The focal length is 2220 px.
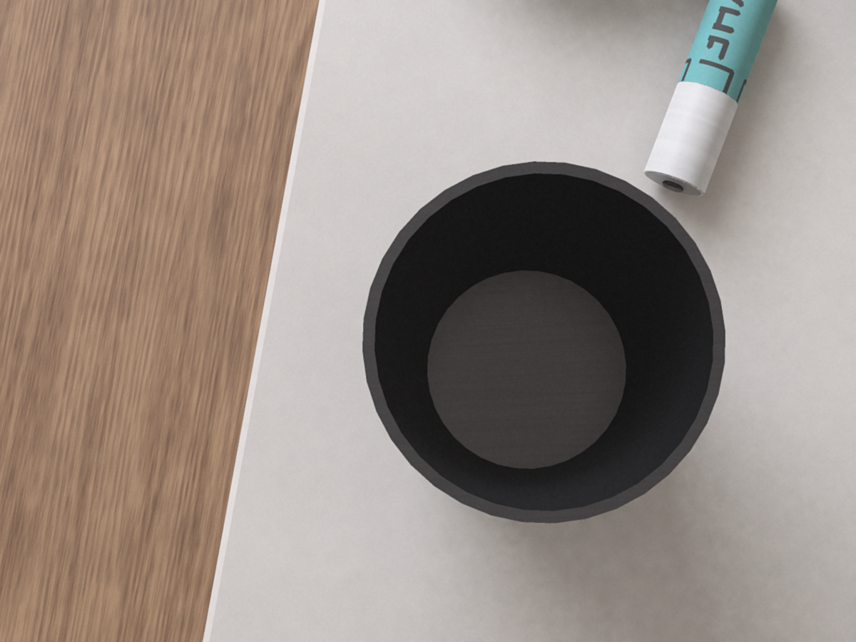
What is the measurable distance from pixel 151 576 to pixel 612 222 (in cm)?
99.8

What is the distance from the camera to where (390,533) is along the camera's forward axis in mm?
629

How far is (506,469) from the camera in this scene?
0.619 metres

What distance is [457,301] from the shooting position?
632mm

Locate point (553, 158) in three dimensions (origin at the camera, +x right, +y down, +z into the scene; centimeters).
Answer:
(3.6, -4.7, 64.1)

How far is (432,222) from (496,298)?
84 millimetres

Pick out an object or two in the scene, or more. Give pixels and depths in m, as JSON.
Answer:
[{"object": "battery", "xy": [708, 94], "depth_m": 0.624}]

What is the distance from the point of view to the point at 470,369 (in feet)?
2.068

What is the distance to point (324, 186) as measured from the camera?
0.640 m

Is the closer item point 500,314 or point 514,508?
point 514,508

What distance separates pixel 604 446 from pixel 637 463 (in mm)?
51

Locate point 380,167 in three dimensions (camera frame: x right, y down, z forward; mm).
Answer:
(-14, -44, 640)

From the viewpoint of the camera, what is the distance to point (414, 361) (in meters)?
0.606

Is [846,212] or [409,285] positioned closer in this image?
[409,285]

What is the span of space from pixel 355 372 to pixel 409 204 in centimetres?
5.1

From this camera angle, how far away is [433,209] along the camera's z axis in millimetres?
547

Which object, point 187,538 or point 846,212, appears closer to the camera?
point 846,212

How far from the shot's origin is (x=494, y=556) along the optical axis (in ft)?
2.064
